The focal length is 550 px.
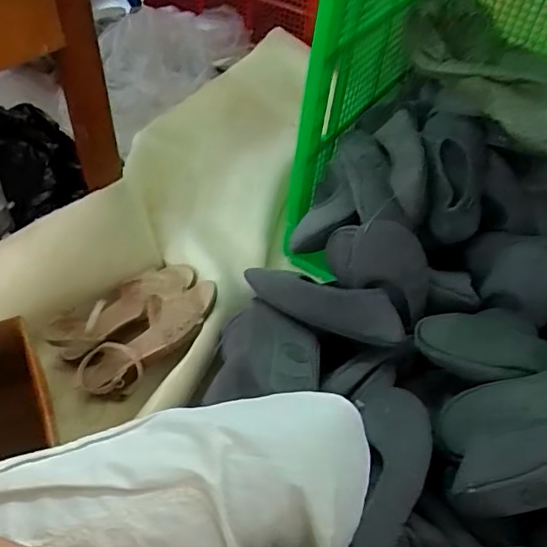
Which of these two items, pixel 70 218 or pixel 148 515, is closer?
pixel 148 515

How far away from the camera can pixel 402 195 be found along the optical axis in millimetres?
815

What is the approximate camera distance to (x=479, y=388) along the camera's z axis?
0.662m

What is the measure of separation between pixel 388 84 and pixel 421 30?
0.103 meters

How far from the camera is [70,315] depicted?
0.882m

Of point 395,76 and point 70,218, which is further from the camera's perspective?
point 395,76

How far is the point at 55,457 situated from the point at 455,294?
0.599 m

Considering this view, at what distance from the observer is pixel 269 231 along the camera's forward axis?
105.5cm

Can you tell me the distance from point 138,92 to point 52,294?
24.01 inches

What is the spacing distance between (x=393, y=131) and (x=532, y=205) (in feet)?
0.833

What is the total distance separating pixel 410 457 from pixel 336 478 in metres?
0.250

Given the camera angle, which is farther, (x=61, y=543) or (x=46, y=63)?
(x=46, y=63)

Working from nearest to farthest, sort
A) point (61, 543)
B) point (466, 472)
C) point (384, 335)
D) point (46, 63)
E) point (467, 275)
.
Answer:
point (61, 543), point (466, 472), point (384, 335), point (467, 275), point (46, 63)

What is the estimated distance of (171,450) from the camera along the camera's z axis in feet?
1.173

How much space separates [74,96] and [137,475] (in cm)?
59.0

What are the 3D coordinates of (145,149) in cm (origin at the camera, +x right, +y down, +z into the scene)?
(-26.3, -25.5, 112.1)

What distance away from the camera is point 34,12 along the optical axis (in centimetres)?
57.3

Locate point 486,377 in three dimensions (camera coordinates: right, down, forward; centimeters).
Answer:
(26.3, 12.9, 67.3)

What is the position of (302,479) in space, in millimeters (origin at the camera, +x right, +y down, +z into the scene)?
(19, 134, 355)

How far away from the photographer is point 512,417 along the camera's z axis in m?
0.613

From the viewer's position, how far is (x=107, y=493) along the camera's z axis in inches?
13.23

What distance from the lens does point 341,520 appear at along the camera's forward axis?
0.404 metres

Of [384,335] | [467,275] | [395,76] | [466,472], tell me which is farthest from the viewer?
[395,76]
